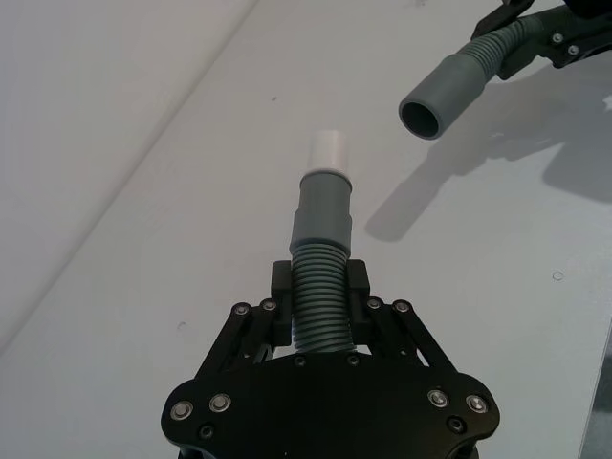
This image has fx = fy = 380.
Operator: What depth does the camera see point (160,200) at? I need it in inches. A rough figure will do. Tell me briefly.
Robot: I'd say 14 in.
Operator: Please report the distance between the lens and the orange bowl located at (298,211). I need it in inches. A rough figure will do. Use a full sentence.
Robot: I don't see the orange bowl anywhere in the frame.
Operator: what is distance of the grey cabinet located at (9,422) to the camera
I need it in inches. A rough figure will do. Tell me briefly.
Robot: There isn't a grey cabinet in this view.
Operator: Give a pixel on any hollow cuff, and its distance along the optical axis in inches.
Robot: (439,93), 7 in
Operator: How far does the camera sit from point (257,346)? I need it in inches. A rough figure will do. Tell me briefly.
Robot: 5 in or so.
